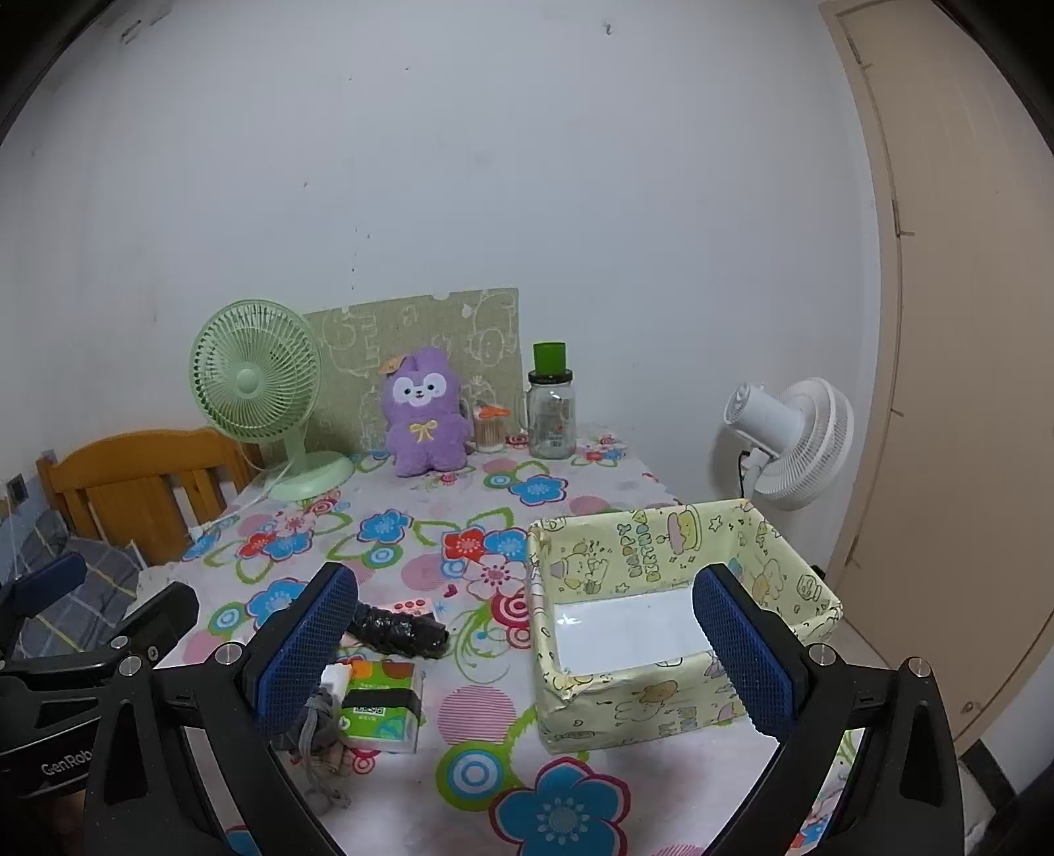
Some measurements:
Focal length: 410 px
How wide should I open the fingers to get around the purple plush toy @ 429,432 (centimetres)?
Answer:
12.5
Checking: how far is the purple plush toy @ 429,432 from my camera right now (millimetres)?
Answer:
629
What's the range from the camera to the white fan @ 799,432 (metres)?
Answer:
0.665
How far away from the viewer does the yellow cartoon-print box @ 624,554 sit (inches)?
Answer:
12.6
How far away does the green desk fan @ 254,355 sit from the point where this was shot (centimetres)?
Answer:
45.7
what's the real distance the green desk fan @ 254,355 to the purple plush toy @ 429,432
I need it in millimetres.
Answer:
298
